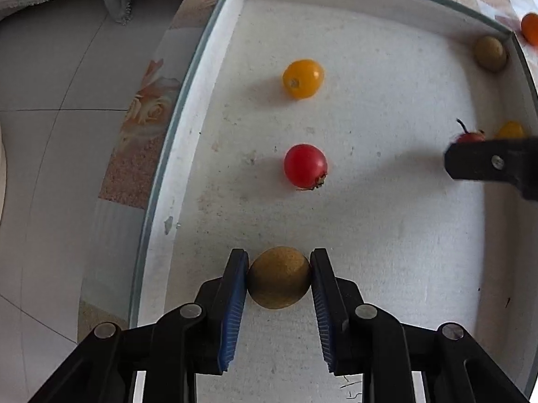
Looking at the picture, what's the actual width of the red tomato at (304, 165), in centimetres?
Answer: Roughly 2.0 centimetres.
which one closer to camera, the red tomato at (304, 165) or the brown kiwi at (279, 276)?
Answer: The brown kiwi, by the look of it.
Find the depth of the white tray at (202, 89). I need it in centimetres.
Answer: The white tray at (202, 89) sits about 14.0 centimetres away.
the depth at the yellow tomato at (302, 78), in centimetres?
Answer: That's 13.8 centimetres.
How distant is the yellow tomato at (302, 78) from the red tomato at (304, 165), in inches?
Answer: roughly 1.8 inches
